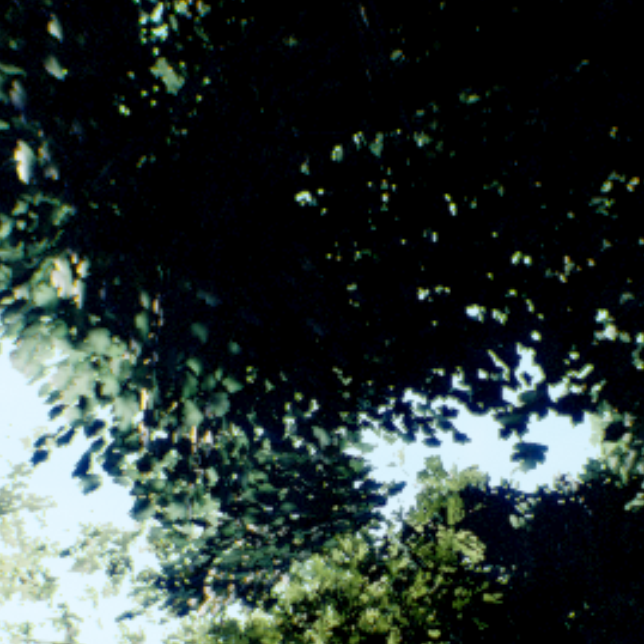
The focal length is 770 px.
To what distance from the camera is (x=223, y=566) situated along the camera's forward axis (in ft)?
31.7

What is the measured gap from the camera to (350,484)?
14.4 meters

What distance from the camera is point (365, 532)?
27.4m

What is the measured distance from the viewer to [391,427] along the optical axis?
1082 cm

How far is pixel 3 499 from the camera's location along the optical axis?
57.9 ft

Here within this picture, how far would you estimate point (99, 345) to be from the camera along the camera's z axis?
190 inches

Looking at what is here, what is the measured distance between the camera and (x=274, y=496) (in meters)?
11.6

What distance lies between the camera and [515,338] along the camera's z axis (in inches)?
224

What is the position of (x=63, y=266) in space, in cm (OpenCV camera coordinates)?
(-128, -21, 414)

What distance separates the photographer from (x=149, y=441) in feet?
22.0
